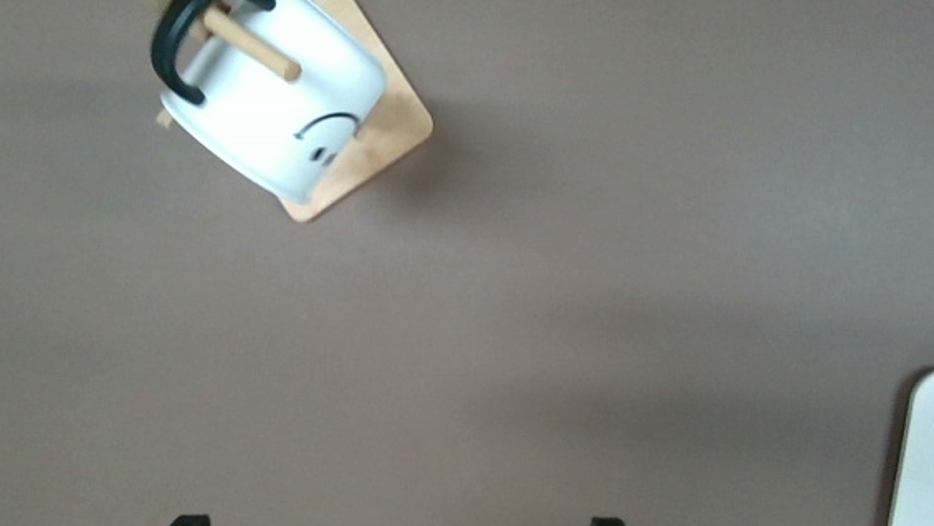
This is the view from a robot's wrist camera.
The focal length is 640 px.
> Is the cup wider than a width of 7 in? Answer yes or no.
no
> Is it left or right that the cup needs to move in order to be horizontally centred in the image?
right
